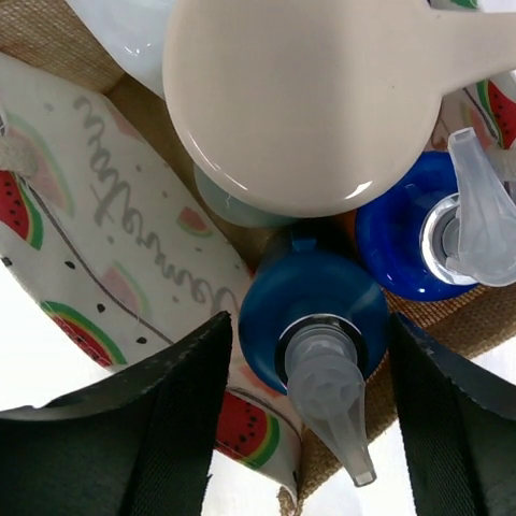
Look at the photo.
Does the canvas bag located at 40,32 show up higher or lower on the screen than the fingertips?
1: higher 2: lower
1: higher

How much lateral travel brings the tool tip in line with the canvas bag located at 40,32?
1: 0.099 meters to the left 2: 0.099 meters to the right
1: 0.099 meters to the left

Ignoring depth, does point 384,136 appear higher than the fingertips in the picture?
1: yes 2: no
1: yes

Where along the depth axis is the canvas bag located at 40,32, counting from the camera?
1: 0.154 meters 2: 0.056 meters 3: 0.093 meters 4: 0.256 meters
1: 0.154 meters

